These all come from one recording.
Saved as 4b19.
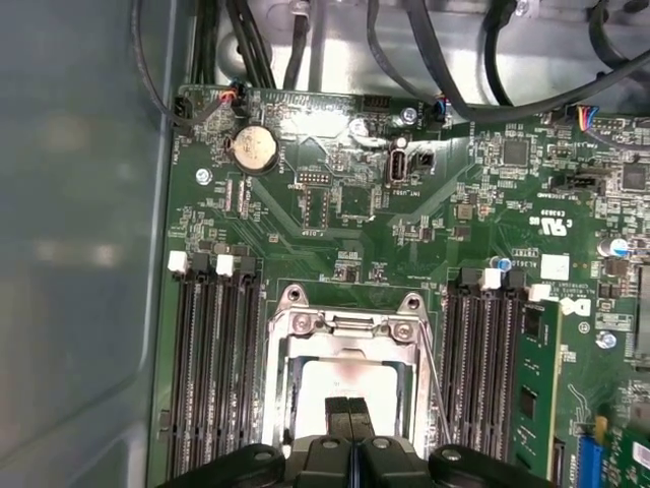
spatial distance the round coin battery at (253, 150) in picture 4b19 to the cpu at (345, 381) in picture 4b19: 11.2 cm
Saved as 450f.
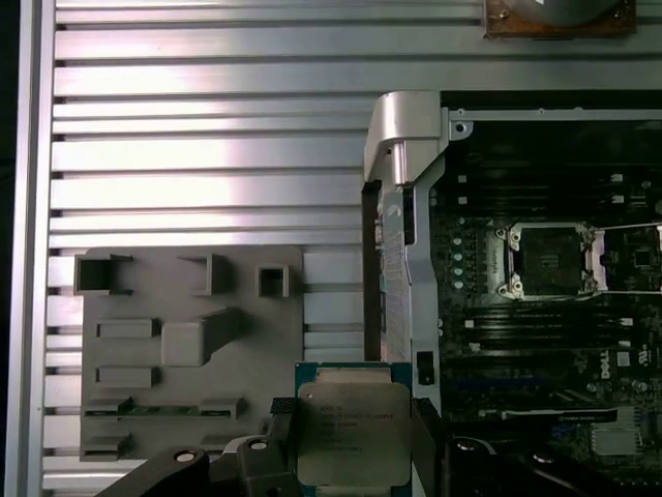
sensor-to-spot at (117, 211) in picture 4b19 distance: 14.9 cm
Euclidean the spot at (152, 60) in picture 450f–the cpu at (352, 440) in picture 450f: 43.6 cm
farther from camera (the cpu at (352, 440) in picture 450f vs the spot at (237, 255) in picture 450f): the spot at (237, 255) in picture 450f
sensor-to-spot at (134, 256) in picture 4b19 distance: 16.6 cm
